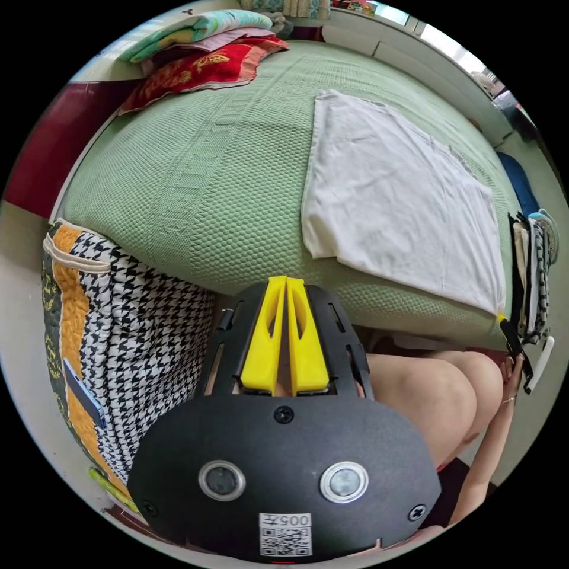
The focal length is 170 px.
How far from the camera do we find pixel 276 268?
18.8 centimetres

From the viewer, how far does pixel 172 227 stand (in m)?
0.171

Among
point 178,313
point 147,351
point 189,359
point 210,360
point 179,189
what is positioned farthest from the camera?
point 189,359

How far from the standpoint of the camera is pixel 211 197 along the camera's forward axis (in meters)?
0.175

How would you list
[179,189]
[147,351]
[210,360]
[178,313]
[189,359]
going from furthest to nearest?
[189,359] > [178,313] > [147,351] > [179,189] > [210,360]

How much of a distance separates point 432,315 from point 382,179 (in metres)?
0.216

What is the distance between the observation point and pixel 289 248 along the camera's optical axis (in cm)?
18.3

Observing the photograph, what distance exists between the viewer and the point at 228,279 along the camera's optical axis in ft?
0.650

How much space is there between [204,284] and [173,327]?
22.8 cm

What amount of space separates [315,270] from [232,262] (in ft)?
0.320

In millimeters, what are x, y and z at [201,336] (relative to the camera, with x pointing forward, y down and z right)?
(469, 151, -265)

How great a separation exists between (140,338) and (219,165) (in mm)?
334

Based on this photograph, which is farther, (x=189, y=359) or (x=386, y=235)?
(x=189, y=359)

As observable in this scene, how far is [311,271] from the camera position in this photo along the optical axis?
18.8cm

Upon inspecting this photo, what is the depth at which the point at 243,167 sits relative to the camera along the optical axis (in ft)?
0.595

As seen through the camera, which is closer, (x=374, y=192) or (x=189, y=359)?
(x=374, y=192)

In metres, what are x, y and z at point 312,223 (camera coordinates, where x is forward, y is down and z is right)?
(0.181, -0.074, 0.030)

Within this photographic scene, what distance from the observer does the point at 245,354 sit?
0.236 ft

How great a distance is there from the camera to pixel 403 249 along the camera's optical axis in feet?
0.601

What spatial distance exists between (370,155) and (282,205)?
0.160m

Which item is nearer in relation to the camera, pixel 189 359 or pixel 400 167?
pixel 400 167

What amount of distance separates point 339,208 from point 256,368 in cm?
18.9

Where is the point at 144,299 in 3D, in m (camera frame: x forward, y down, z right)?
(0.238, 0.020, -0.257)
